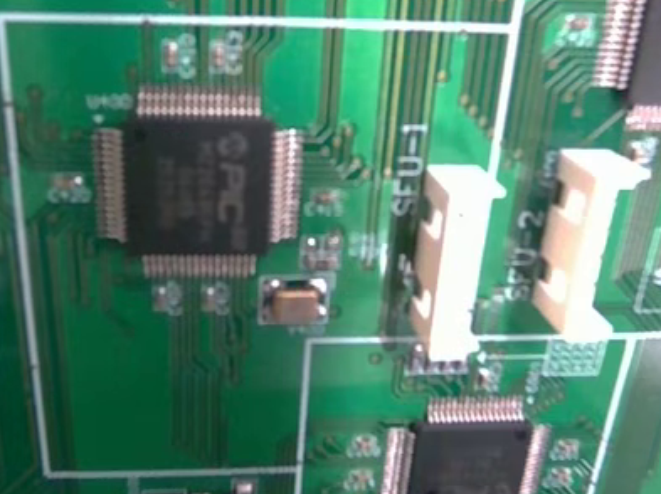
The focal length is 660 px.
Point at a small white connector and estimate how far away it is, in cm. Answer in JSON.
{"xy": [576, 236], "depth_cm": 4.6}
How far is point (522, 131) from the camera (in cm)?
4.4
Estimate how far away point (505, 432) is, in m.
0.053
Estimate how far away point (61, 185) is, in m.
0.043
